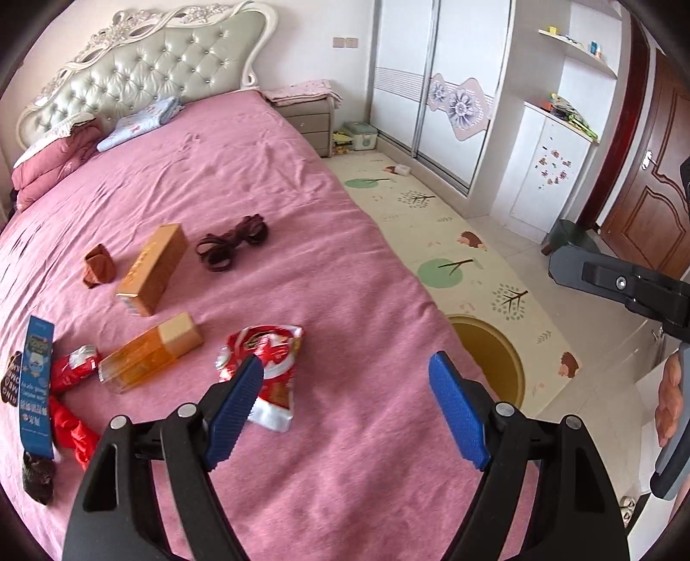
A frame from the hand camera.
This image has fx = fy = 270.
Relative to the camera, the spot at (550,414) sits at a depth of 64.5 cm.
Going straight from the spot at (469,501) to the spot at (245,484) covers 16.9 cm.
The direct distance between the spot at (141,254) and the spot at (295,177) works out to 30.0 cm.
